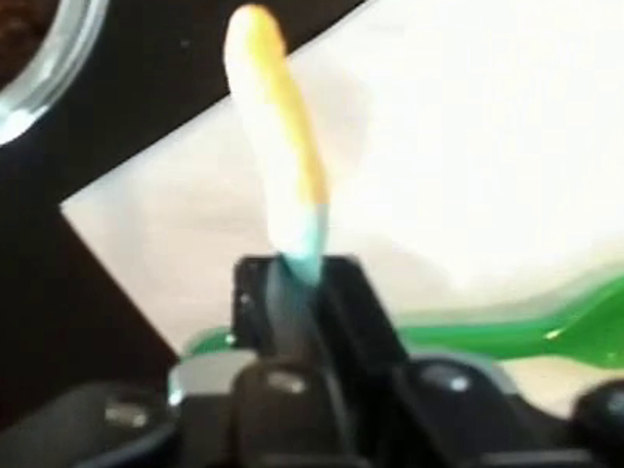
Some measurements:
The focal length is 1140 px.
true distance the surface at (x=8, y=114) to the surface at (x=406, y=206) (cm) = 13
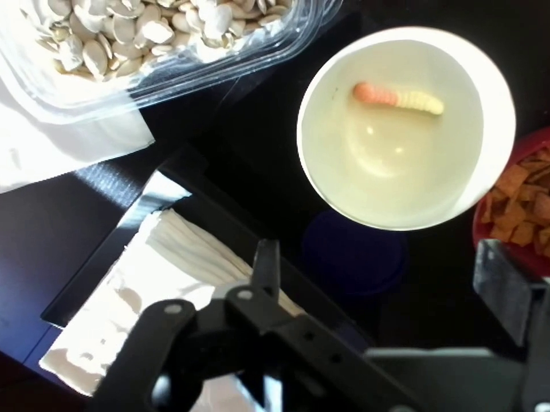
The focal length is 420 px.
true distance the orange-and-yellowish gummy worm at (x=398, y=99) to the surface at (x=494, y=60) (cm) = 6
